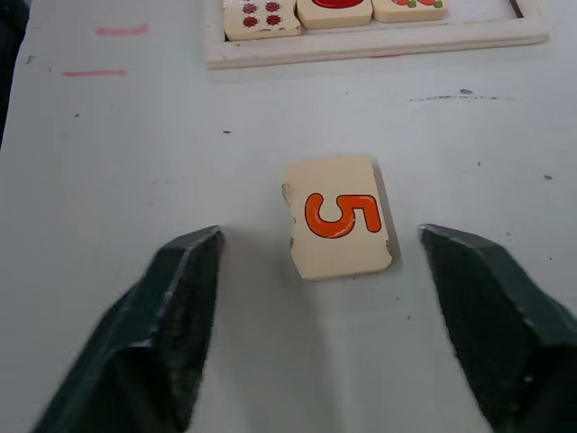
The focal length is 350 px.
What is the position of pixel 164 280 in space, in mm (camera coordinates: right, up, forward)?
(-25, -13, 70)

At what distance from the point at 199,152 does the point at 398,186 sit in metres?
0.06

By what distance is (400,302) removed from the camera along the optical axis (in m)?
0.10

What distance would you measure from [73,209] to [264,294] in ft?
0.21

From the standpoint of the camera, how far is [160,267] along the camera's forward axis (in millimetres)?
75

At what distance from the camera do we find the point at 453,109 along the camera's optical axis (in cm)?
12.1

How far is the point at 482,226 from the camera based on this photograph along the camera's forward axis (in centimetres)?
10.5

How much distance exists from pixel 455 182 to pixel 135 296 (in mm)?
96

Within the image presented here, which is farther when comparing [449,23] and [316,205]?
[449,23]

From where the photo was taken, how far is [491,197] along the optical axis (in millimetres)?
109

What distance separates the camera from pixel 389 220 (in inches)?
4.19

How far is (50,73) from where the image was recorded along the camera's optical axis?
12.7cm

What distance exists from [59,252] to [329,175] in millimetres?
84

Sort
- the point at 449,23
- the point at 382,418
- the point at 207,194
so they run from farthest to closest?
the point at 449,23
the point at 207,194
the point at 382,418

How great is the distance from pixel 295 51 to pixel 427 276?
0.292 ft

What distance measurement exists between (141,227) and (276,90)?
0.212 feet

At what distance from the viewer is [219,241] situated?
102 millimetres

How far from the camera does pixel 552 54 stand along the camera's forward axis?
129mm

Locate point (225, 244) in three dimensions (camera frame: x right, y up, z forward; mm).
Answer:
(-18, -8, 104)

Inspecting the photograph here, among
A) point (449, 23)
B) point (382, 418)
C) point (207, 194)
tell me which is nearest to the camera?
point (382, 418)

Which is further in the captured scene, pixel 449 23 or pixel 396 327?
pixel 449 23

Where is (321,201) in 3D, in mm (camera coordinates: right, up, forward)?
(10, 4, 107)

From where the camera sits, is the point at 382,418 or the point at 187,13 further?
the point at 187,13
